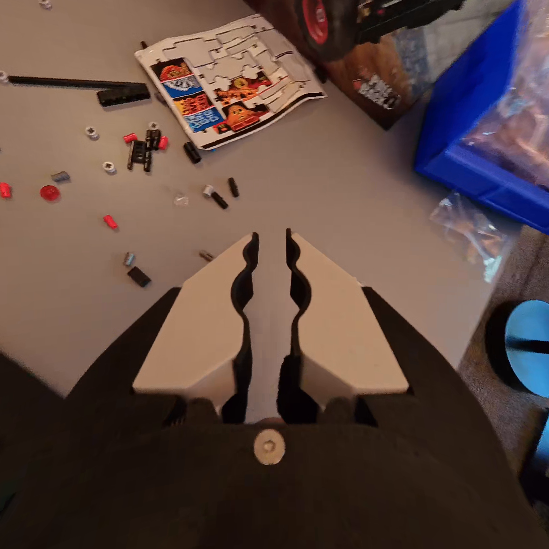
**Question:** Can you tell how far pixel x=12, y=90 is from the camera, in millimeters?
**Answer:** 195 mm

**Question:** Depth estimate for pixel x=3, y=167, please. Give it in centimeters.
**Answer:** 18.8 cm

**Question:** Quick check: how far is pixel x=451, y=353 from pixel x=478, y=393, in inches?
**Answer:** 43.5 in

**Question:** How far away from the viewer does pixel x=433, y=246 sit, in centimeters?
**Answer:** 26.2 cm

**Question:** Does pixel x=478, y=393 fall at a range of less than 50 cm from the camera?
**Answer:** no

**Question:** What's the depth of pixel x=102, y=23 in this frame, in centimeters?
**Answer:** 21.7 cm

